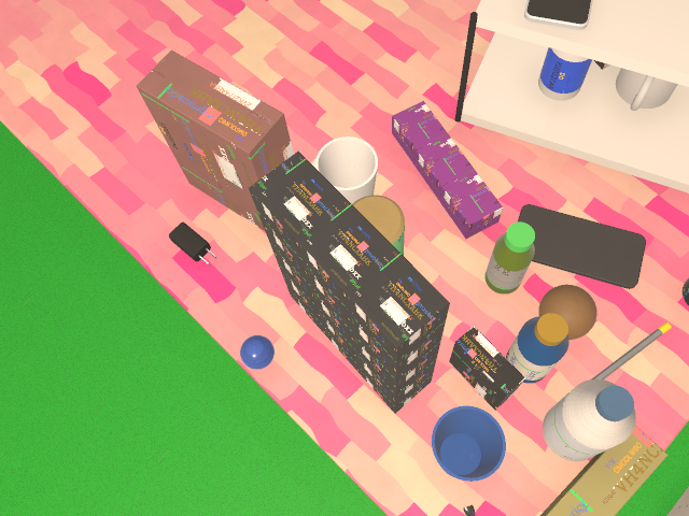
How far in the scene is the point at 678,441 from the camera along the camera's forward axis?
1545mm

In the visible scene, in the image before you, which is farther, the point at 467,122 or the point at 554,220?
the point at 467,122

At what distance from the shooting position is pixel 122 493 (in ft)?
5.174

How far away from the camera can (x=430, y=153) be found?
2.756 feet

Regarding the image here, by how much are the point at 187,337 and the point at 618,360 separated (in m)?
1.219

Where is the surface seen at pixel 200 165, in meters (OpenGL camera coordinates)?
(-0.173, 0.112, -0.791)

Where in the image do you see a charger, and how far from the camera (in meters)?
[191,242], 0.830 meters

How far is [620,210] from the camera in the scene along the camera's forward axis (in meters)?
0.835

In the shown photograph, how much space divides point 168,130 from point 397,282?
14.86 inches

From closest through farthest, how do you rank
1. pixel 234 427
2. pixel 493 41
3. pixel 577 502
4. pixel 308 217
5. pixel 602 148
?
pixel 308 217 → pixel 577 502 → pixel 602 148 → pixel 493 41 → pixel 234 427

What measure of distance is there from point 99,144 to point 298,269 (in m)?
0.452

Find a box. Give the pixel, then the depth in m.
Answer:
[484, 368], 0.681 m

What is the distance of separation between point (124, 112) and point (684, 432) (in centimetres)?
141.4

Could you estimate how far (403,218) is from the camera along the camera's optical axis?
0.715 metres

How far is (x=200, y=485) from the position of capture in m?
1.574

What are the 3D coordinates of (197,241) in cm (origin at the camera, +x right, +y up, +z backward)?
(-18.5, 2.1, -83.1)

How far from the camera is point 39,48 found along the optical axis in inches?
39.64

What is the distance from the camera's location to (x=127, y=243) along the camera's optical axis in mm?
860

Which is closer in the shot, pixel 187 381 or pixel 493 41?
pixel 493 41
